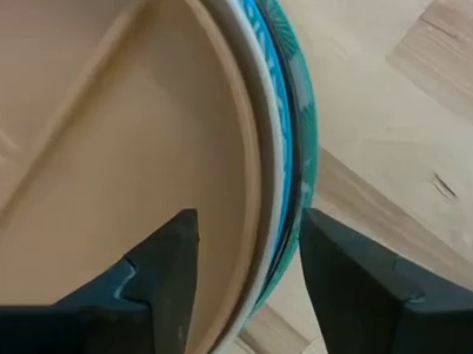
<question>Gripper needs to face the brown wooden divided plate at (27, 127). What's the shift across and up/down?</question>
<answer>left by 10.3 cm / up by 0.7 cm</answer>
